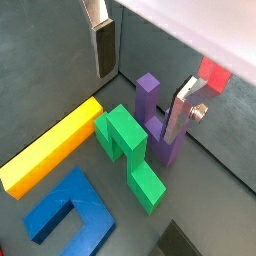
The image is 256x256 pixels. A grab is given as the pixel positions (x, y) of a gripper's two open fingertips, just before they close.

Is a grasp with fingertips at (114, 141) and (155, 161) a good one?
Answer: No

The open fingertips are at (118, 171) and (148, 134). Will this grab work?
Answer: Yes

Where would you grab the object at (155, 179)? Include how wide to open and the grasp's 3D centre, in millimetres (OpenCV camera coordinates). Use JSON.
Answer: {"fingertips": [[104, 154], [140, 122]], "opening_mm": 76, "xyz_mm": [-3, 10, 257]}

